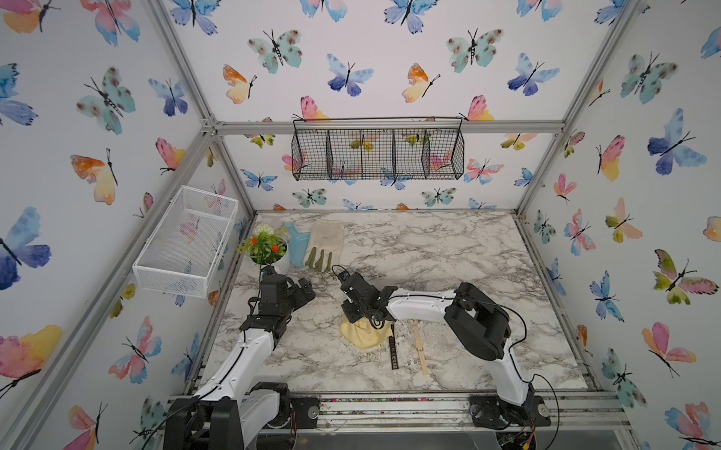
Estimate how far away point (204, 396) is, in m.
0.426
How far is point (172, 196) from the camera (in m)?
0.727
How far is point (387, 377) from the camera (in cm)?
81.3
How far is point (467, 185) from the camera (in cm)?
116.9
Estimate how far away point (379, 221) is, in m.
1.203
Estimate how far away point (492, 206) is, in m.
1.268
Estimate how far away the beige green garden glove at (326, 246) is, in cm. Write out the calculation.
Edges: (310, 244), (341, 248)
Real span ~ 11.9 cm
Apparent span = sqrt((341 - 310)**2 + (248 - 244)**2) = 31 px
Focal length ~ 280 px
Depth = focal length * real span / apparent span = 280 * 11.9 / 31 = 107.5 cm
